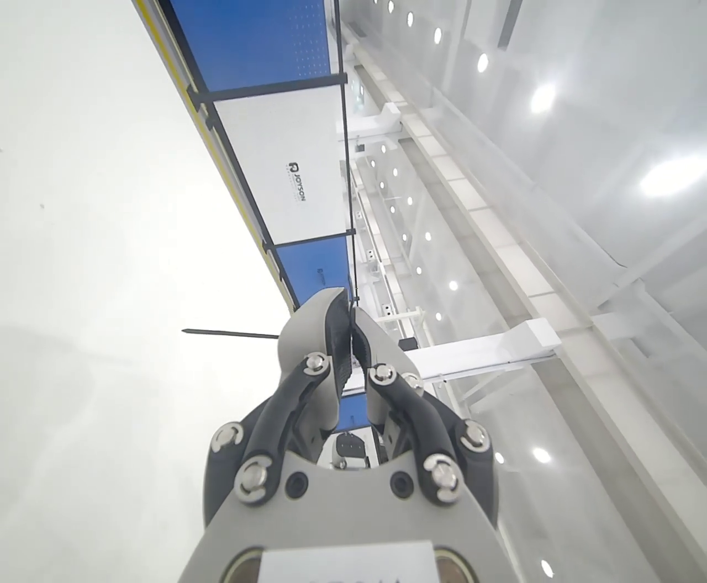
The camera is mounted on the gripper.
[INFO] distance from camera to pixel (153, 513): 18 centimeters
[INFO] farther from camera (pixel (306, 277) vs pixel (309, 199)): pixel (306, 277)
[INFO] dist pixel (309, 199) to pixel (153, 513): 245 centimeters
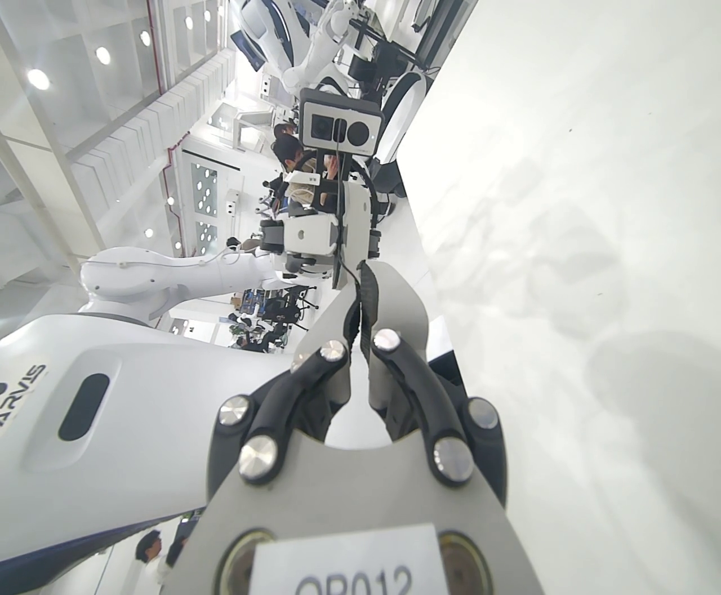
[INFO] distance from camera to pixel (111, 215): 391 centimeters
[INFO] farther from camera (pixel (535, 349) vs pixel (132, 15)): pixel (132, 15)
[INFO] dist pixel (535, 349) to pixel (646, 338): 6 centimeters
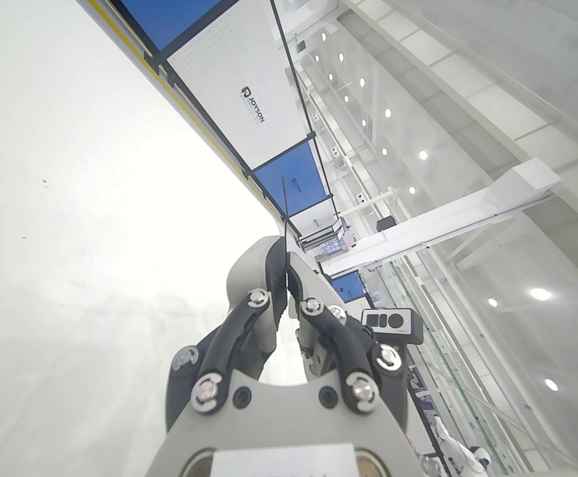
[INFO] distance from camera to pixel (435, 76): 317 centimeters
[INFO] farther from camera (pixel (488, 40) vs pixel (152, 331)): pixel (488, 40)
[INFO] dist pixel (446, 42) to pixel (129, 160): 477 centimeters
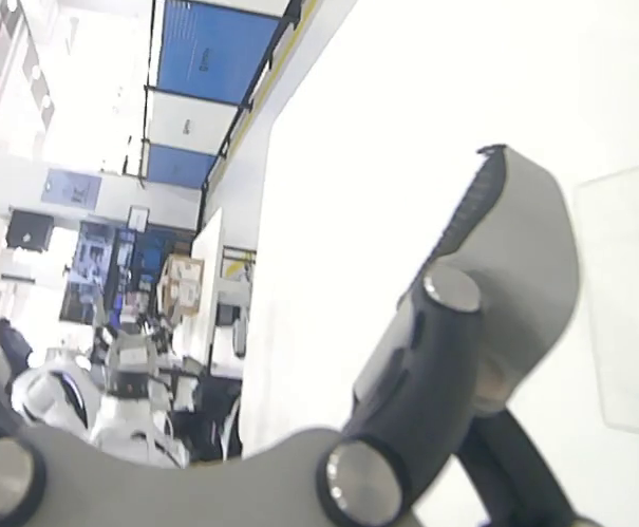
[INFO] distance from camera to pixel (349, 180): 56 centimeters
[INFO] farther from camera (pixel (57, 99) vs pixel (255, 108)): pixel (57, 99)
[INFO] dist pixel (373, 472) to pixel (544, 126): 29 centimeters
